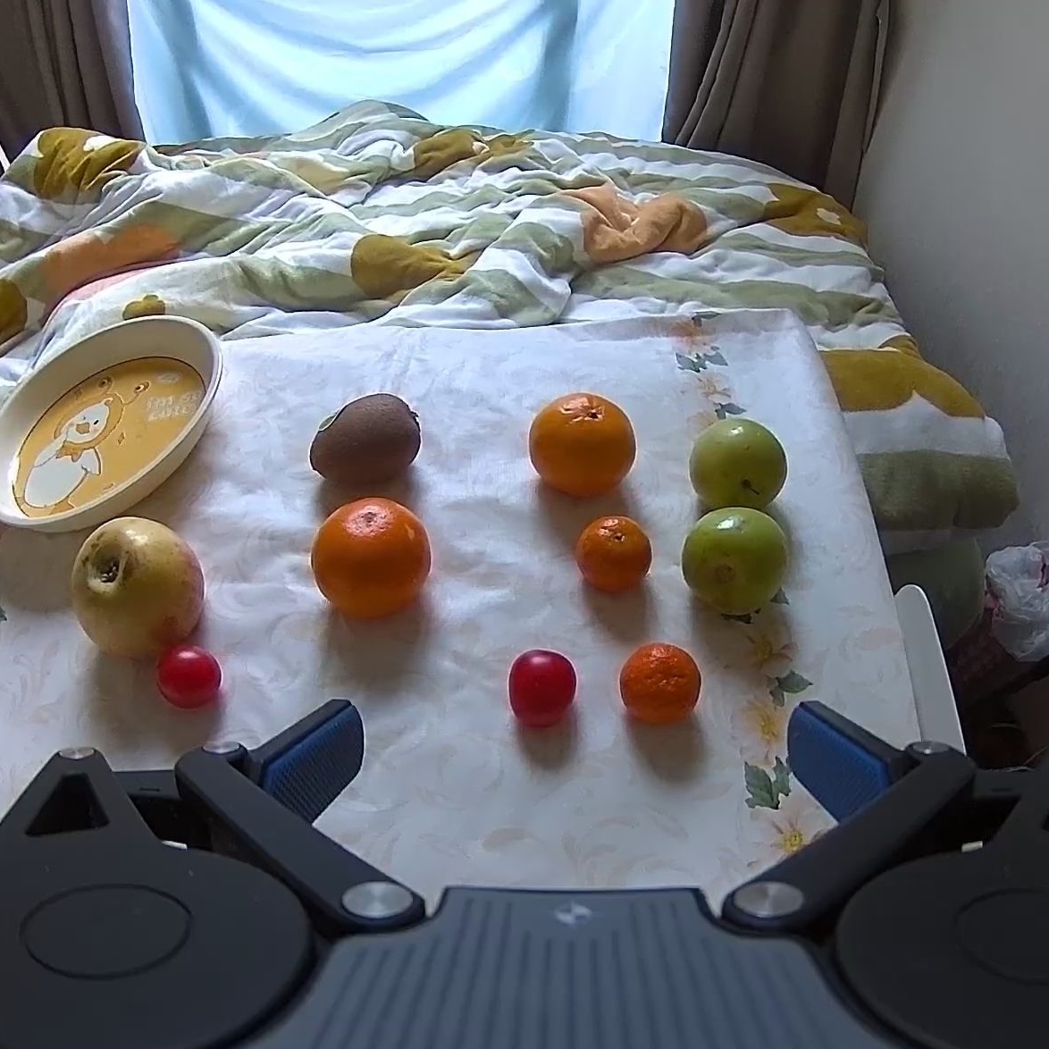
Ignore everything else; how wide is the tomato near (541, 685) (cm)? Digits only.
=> 2.9
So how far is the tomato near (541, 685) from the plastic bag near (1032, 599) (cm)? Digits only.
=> 68.5
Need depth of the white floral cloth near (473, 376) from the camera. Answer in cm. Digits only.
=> 41.9
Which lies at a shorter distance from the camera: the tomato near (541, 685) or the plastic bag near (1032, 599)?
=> tomato
